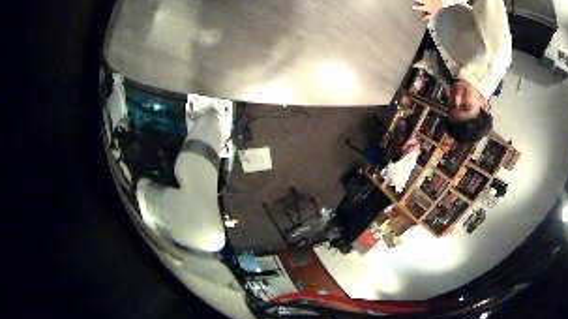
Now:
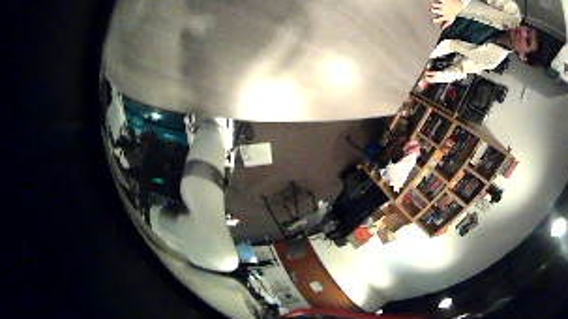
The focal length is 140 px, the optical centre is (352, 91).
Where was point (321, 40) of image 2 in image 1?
[317, 32]
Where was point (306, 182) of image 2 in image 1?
[307, 188]
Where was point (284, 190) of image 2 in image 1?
[284, 197]
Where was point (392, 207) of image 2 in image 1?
[396, 210]
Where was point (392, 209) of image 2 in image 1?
[396, 212]
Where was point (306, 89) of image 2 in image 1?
[304, 75]
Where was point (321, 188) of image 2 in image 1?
[323, 194]
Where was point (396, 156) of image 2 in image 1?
[396, 155]
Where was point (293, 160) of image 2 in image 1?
[293, 165]
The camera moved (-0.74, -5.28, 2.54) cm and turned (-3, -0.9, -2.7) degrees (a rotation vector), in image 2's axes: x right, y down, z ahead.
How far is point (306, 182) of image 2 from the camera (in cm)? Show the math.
Match in image 1: (307, 188)
Lens distortion: too large to triangulate
Estimated depth ≈ 162.3 cm
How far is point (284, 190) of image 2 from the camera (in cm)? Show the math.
Match in image 1: (284, 197)
Lens distortion: too large to triangulate
Estimated depth ≈ 145.6 cm
